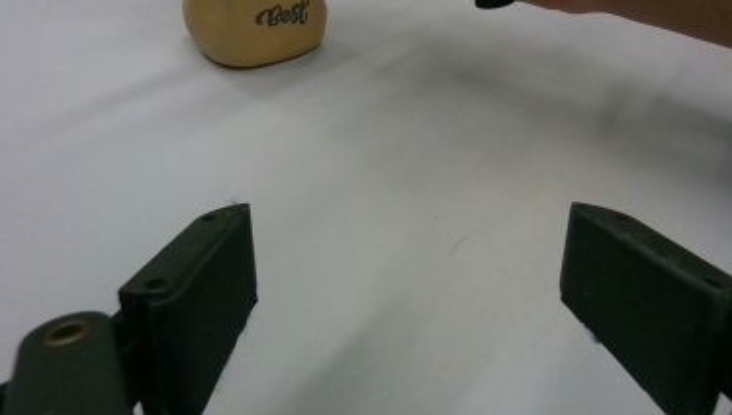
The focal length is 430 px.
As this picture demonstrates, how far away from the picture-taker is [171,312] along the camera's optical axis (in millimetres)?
63

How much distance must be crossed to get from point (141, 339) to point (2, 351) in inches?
4.37

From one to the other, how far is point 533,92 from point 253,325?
0.738 feet

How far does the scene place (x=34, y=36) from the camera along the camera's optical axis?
24.9 centimetres

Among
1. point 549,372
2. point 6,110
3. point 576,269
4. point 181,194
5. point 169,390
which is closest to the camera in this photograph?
point 169,390

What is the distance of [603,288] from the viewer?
0.283ft

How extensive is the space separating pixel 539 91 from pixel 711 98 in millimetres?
137

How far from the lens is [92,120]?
20.9cm

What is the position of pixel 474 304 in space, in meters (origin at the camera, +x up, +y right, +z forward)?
(-0.038, 0.043, 0.167)

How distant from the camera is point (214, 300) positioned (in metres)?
0.076

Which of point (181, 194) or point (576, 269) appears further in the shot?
point (181, 194)

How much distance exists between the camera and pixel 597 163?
0.234 metres

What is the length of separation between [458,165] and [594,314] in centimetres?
13.6

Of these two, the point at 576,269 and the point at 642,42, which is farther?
the point at 642,42

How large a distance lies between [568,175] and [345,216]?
0.125 metres

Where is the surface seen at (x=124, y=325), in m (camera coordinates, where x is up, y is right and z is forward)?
(-0.018, -0.037, 0.065)

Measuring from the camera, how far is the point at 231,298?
0.278 feet

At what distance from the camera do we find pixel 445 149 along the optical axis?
0.742 ft

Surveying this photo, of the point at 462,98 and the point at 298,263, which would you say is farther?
the point at 462,98

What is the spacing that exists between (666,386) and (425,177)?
14.7 cm

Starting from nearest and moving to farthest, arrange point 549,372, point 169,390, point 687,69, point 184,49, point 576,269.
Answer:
point 169,390 → point 576,269 → point 549,372 → point 184,49 → point 687,69

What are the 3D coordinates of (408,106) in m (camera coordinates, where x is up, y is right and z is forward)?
(0.059, 0.025, 0.247)

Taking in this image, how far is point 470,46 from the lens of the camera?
30.5 cm
